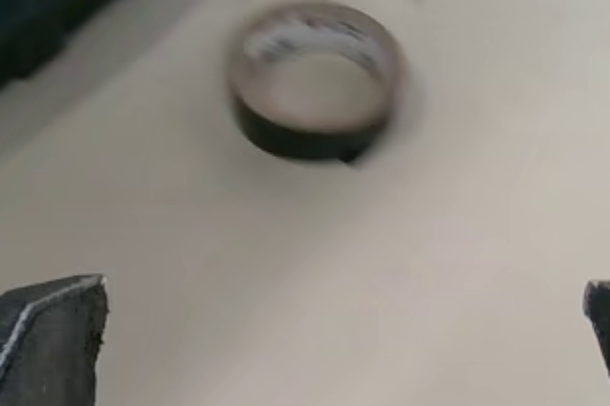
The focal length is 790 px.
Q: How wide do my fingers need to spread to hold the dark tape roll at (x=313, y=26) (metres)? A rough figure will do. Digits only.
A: 0.05
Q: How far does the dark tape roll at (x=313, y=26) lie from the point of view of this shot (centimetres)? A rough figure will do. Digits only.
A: 25
